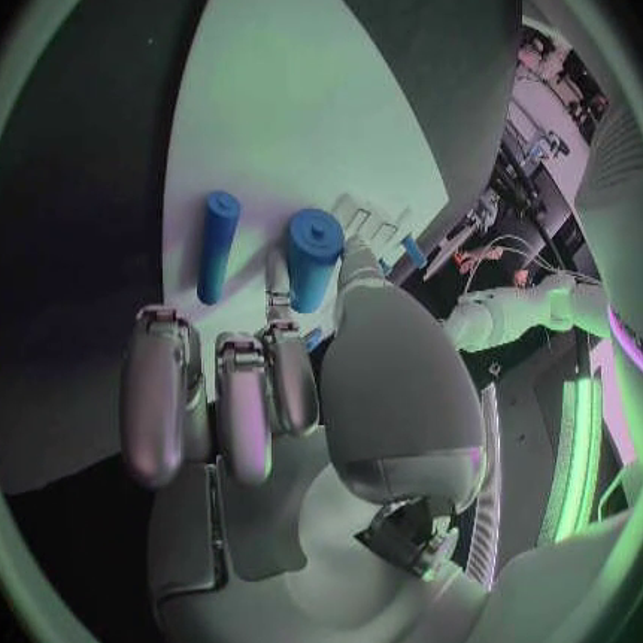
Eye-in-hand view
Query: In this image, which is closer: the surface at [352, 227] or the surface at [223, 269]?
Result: The surface at [223, 269].
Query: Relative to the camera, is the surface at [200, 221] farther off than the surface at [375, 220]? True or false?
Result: False.
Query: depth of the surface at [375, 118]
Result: 3.5in.
